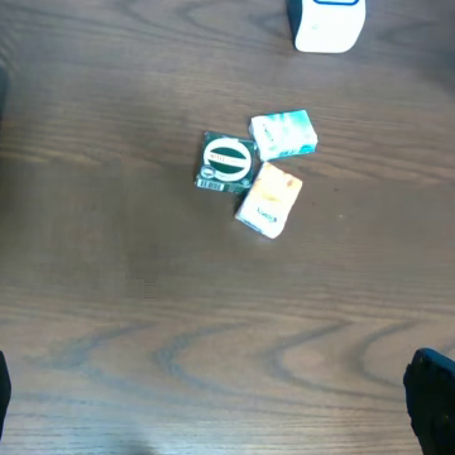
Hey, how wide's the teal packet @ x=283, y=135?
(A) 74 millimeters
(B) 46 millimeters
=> A
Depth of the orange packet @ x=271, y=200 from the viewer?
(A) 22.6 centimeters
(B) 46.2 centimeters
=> B
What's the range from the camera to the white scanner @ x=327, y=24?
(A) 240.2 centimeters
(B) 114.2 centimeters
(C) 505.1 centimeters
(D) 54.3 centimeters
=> D
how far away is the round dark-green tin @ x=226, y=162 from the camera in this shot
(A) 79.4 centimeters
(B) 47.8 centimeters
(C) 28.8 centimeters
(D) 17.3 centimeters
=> B
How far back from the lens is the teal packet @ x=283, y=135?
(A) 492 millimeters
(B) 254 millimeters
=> A
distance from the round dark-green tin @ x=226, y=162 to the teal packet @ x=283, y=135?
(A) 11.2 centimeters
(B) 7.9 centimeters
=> B
